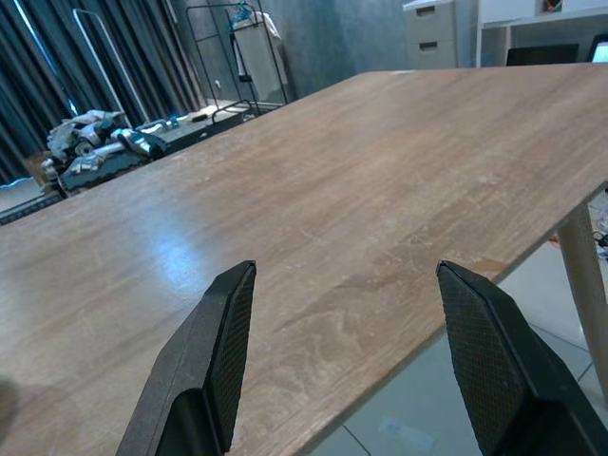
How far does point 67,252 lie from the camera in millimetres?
484

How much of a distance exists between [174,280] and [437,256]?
0.767 ft

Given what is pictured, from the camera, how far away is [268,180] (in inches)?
20.54

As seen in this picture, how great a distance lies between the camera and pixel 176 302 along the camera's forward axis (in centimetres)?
32.8

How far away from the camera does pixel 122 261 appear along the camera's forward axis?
1.378 ft

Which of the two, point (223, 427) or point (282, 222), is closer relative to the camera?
point (223, 427)

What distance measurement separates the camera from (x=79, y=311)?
0.356 m

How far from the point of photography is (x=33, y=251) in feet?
1.688

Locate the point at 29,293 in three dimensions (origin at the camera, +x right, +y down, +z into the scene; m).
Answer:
(-0.294, 0.076, 0.410)

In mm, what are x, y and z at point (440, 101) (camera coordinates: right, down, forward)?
(221, -198, 626)

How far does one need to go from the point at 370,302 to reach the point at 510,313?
0.194m

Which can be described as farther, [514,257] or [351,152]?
[351,152]

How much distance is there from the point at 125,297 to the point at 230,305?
314 millimetres

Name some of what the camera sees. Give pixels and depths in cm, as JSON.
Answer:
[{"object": "bare tabletop", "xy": [361, 210], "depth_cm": 38.3}]

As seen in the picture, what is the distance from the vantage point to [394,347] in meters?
0.232

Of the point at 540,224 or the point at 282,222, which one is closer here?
the point at 540,224

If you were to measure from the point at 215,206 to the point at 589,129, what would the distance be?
43.0cm

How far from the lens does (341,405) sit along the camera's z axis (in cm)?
20.8
